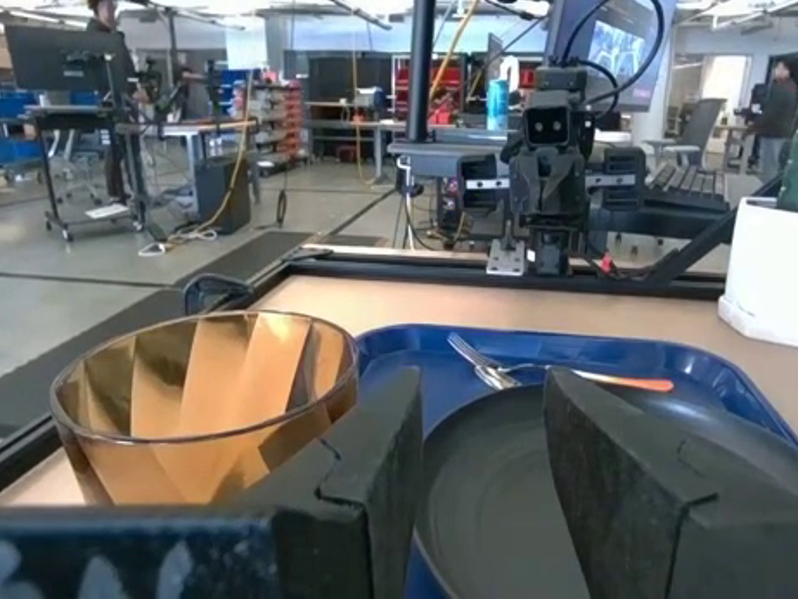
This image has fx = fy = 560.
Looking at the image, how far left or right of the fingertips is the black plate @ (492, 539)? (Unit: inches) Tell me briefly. Should be 0.8in to the right.
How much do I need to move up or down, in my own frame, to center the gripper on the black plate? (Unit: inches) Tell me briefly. A correction of 6.6in down.
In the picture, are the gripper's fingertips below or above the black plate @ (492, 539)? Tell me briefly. In the picture, the gripper's fingertips are above the black plate @ (492, 539).
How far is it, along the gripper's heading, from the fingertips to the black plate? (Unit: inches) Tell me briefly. Something like 5.4in.
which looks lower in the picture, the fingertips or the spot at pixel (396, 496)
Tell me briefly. The spot at pixel (396, 496) is lower in the picture.
